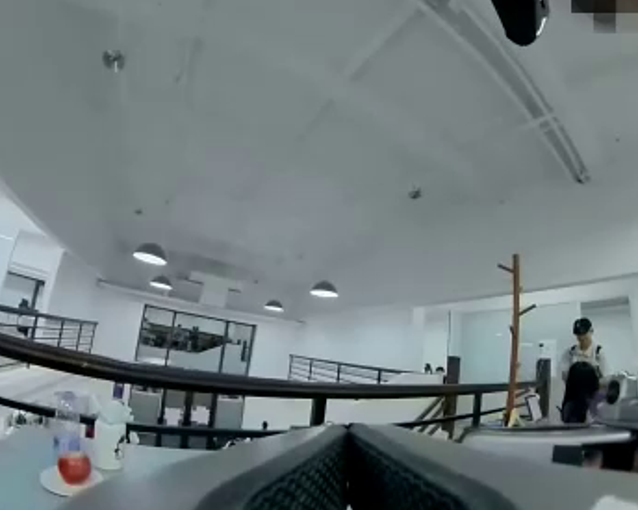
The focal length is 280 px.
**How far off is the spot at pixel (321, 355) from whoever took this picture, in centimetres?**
628.4 cm from the camera.

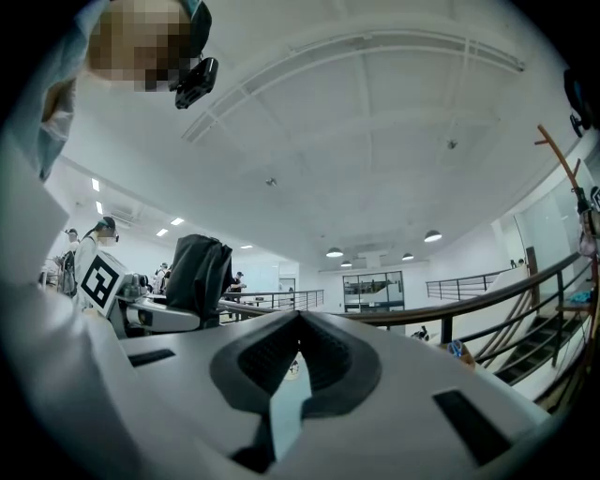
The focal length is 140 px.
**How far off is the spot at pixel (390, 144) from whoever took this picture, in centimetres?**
226.6 cm from the camera.

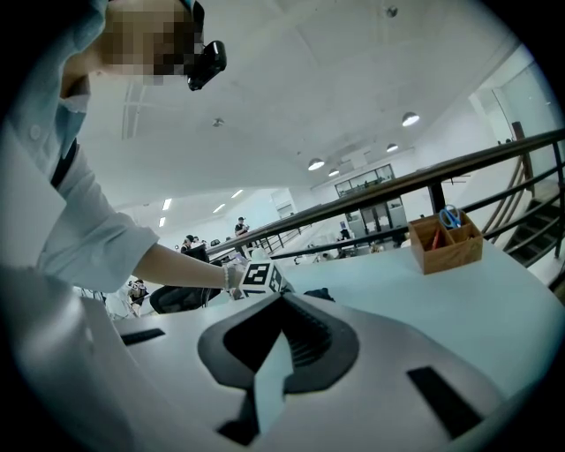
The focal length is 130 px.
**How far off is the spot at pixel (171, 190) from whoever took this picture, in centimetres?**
215.5 cm from the camera.

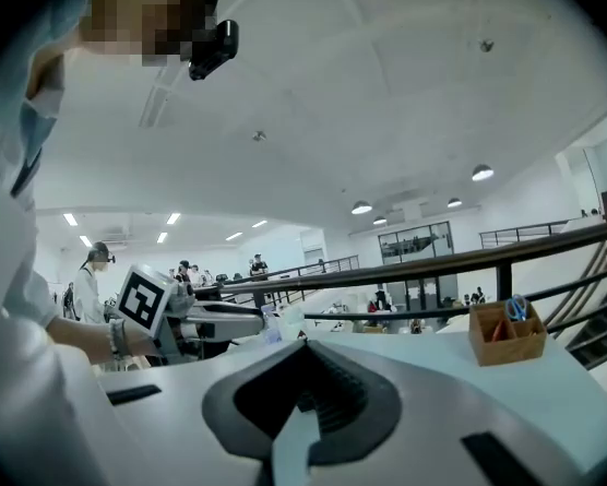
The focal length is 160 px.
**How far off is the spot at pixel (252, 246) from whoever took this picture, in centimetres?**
616.0 cm from the camera.

